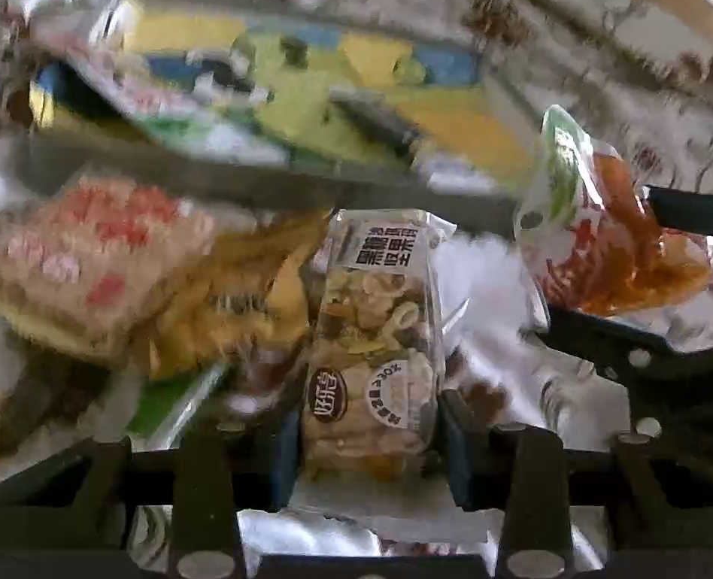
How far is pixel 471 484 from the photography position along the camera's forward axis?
0.313 feet

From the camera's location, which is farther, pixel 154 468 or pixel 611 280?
pixel 611 280

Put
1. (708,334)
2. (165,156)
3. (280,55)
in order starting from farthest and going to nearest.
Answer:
1. (280,55)
2. (708,334)
3. (165,156)

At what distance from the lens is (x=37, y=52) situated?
28.3cm

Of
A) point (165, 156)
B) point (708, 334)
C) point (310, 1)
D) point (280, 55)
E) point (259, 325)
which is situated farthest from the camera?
point (310, 1)

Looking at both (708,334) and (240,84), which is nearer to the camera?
(708,334)

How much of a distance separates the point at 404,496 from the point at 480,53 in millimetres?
480

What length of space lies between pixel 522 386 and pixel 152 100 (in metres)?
0.251

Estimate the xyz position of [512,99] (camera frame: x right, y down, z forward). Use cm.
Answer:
(13.6, -16.5, 45.8)

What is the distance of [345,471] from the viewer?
0.125m

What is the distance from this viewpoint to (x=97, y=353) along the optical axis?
0.175 meters

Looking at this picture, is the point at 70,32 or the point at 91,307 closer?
the point at 91,307

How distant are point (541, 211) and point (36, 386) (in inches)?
7.09

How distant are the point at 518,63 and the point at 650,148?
0.597ft

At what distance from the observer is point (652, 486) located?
0.245ft

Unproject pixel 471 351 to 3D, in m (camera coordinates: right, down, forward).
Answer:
(0.059, 0.032, 0.283)

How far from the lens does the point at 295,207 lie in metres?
0.289

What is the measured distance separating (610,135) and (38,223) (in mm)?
488

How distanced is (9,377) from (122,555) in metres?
0.149

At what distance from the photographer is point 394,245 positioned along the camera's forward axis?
17.7 cm

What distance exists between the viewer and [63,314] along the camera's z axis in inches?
6.84

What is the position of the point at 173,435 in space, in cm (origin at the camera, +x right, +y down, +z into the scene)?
(-6.1, 4.9, 17.6)

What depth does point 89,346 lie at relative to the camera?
0.574ft
